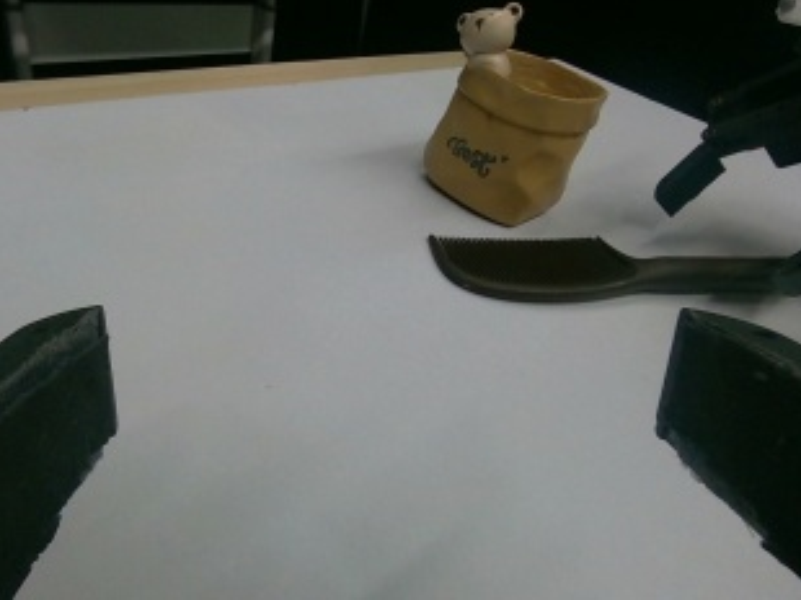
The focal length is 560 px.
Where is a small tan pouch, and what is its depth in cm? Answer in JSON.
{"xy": [507, 138], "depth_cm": 29.6}
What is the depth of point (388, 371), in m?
0.218
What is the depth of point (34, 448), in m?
0.065
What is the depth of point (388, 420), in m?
0.200
